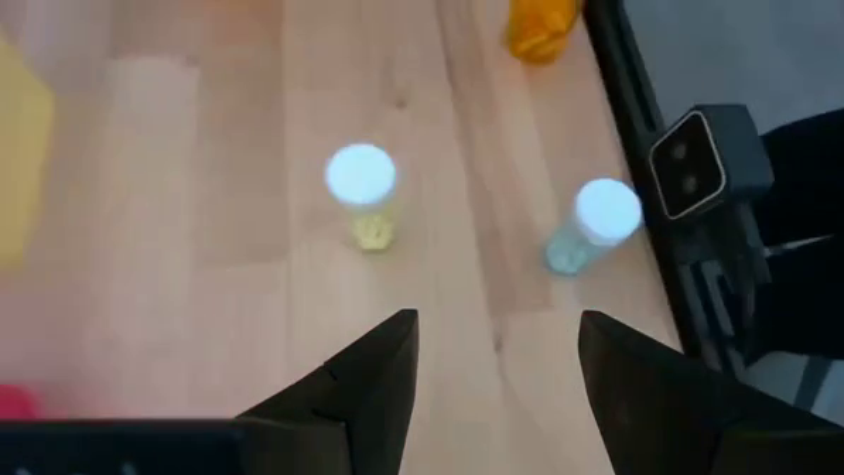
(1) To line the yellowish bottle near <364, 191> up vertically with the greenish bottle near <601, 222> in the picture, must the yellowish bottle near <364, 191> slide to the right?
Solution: yes
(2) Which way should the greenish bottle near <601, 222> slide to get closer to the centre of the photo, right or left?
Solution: left
